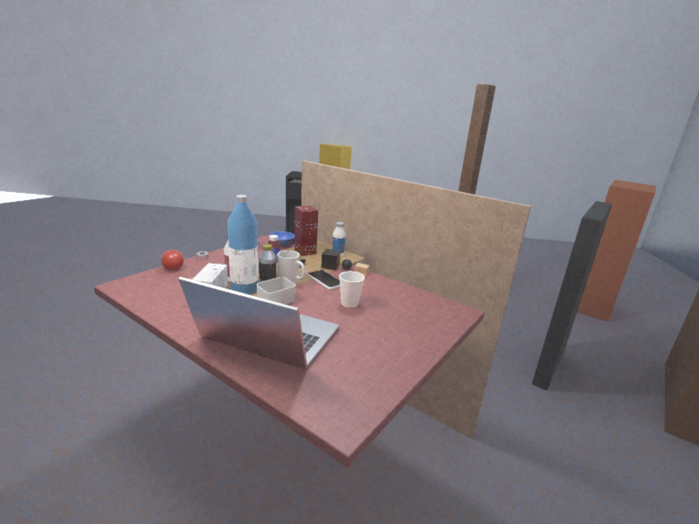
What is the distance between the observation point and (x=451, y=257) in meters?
1.57

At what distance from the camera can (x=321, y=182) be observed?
73.05 inches

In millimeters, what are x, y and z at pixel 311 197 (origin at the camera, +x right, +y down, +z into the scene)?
(-180, -305, 1917)

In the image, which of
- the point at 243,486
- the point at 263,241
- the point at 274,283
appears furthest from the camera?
the point at 263,241

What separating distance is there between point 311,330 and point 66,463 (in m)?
1.17

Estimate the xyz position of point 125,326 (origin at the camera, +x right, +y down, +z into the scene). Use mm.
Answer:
(-1306, 374, 2354)

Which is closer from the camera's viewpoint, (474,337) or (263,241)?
(474,337)

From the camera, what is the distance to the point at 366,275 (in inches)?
58.61

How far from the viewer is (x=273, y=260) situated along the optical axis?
1345mm

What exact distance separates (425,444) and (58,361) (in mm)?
1827

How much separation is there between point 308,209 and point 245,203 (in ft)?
1.34

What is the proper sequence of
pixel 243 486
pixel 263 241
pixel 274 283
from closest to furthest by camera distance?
pixel 274 283 → pixel 243 486 → pixel 263 241

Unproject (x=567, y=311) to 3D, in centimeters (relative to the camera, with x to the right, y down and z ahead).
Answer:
(102.9, 23.3, 190.7)

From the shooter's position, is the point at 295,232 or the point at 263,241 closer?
the point at 295,232

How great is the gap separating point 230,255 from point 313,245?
444mm

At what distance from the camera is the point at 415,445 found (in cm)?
169.1

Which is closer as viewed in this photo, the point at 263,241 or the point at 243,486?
the point at 243,486

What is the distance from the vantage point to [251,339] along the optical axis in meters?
0.97

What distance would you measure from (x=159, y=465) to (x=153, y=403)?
1.173 feet

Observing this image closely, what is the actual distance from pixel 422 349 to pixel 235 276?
2.001 feet

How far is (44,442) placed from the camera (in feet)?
5.19

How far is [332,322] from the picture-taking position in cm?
117.0

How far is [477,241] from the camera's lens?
148.7 cm
